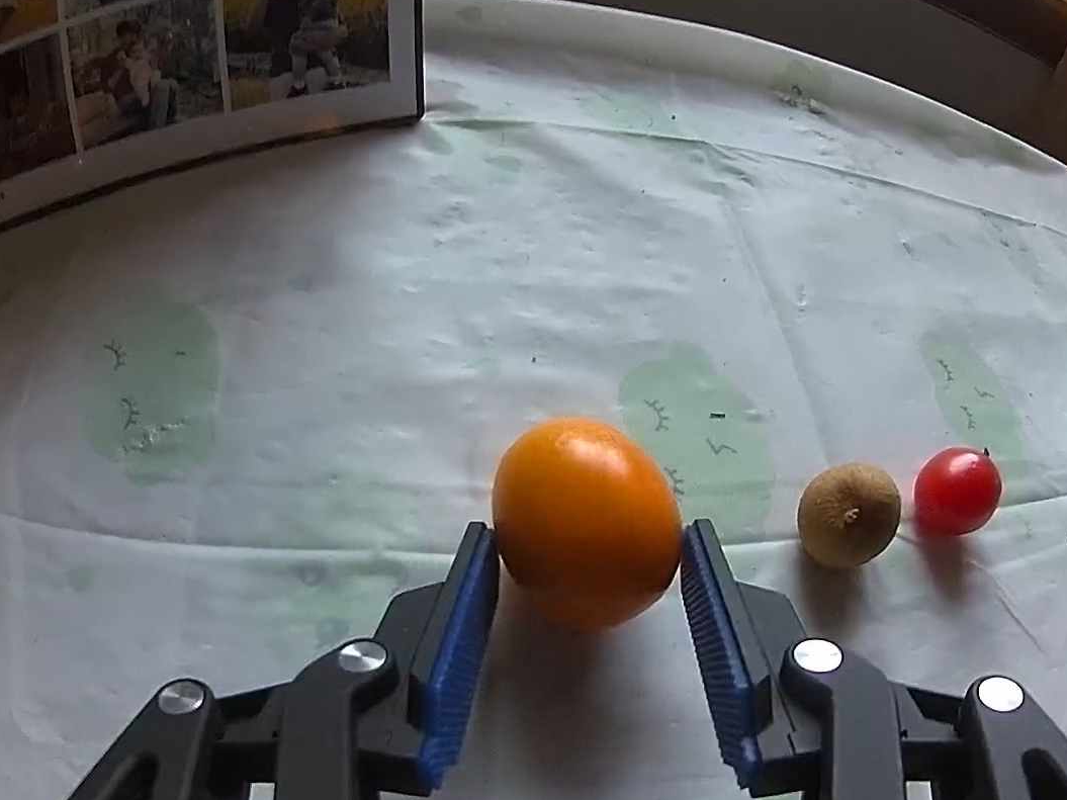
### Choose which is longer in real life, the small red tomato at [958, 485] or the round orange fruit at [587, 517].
The round orange fruit.

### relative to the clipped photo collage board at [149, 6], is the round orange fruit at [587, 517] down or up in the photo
Down.

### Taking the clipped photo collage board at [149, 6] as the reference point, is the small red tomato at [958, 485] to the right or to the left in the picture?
Right.

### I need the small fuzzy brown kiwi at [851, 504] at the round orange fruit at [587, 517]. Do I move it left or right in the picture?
Left.

